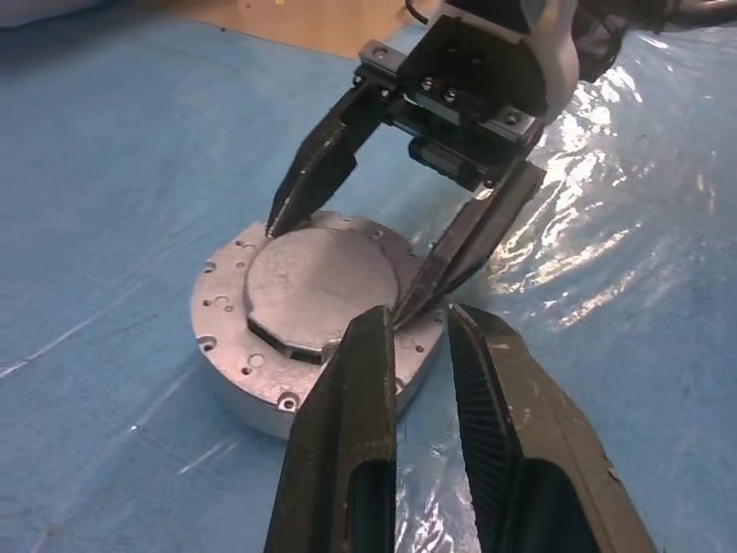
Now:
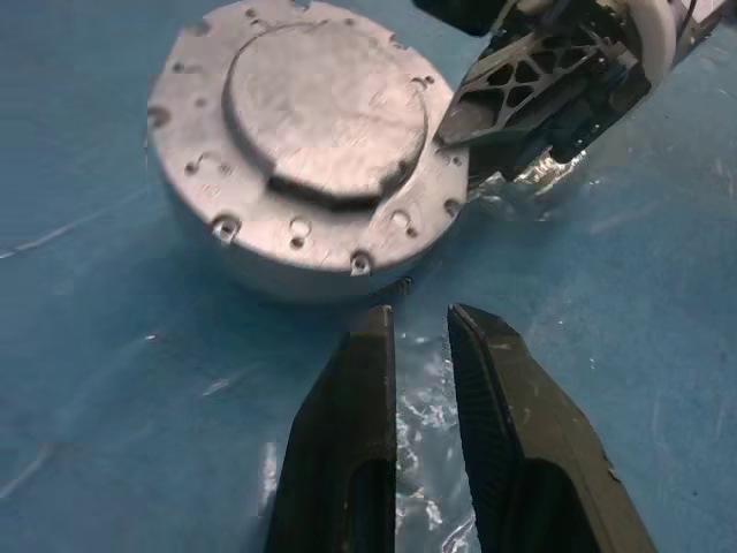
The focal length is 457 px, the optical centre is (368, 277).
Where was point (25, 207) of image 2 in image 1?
[37, 319]
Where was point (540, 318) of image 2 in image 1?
hidden
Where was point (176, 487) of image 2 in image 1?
out of view
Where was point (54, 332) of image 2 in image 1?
[55, 430]
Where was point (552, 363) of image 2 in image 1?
hidden
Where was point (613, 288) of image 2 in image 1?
[570, 331]
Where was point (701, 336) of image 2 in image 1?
[663, 371]
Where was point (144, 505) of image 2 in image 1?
out of view
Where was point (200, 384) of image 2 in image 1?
[173, 466]
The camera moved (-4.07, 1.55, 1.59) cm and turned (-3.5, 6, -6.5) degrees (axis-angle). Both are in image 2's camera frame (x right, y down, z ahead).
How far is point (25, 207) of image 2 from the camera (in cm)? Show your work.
In image 1: (37, 319)
Lens distortion: small
Corrected for the turn = (37, 319) rotated by (3.5, -6, 6.5) degrees = (-43, 250)
Parallax in x = -43 - 25 = -68 px
Pixels from centre = -43 - 368 = -411 px
Depth = (focal length × move right - pixels from centre × move ahead) / parallax = (457 × (-4.07) - (-411) × 1.59) / (-68) = (-1859.99 - (-653.49)) / (-68) = -1206.5 / (-68) = 17.7 cm
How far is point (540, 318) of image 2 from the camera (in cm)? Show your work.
In image 1: hidden, so can't triangulate
Depth ≈ 18.0 cm
